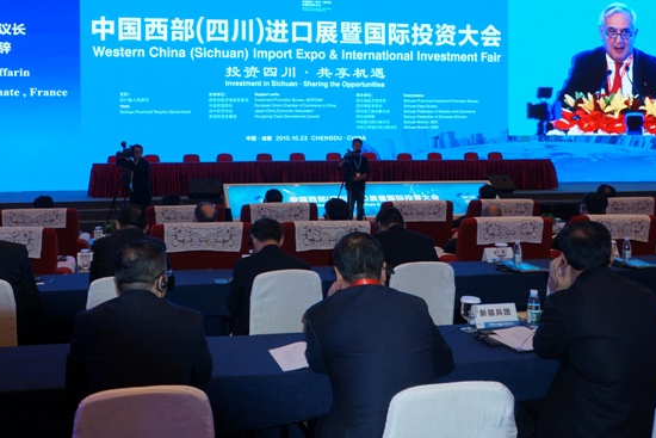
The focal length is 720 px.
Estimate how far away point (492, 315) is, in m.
3.615
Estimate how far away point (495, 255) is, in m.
5.344
